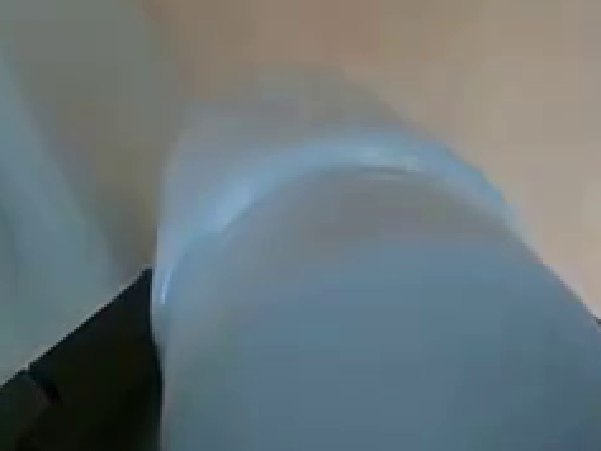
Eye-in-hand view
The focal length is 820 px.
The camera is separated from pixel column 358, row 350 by 6.3 cm.
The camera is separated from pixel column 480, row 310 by 6.5 cm.
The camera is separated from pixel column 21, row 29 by 17.4 cm.
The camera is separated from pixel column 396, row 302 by 6.3 cm.
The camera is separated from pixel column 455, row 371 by 6.5 cm.
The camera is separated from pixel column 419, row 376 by 6.5 cm.
